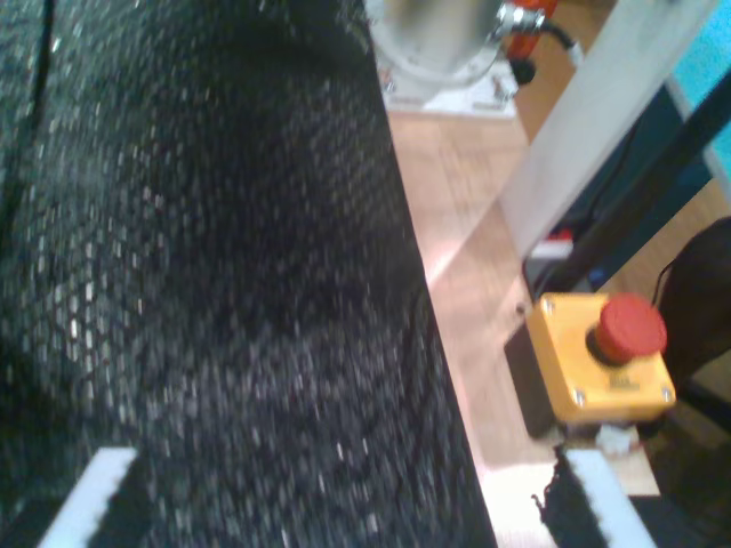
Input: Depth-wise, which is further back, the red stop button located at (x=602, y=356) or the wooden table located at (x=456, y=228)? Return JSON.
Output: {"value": "wooden table"}
